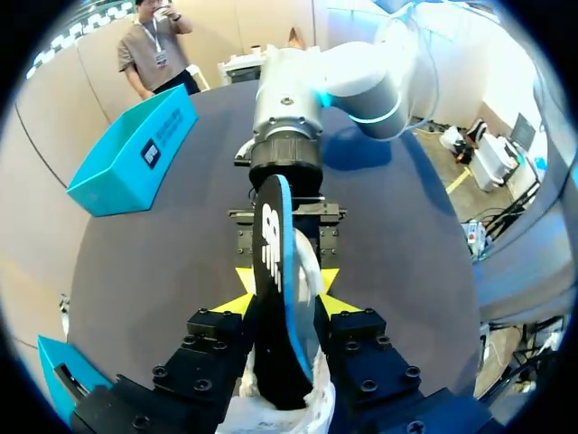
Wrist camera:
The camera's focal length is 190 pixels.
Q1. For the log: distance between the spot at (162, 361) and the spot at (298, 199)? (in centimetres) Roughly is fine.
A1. About 32 centimetres apart.

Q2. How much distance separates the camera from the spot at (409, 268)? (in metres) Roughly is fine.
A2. 0.24 metres, roughly.

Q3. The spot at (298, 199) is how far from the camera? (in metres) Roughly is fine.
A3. Roughly 0.21 metres.

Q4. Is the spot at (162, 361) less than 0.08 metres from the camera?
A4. Nope.

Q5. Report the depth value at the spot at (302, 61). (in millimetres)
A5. 208 millimetres, roughly.

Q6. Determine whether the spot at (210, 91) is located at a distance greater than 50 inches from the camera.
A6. Nope.

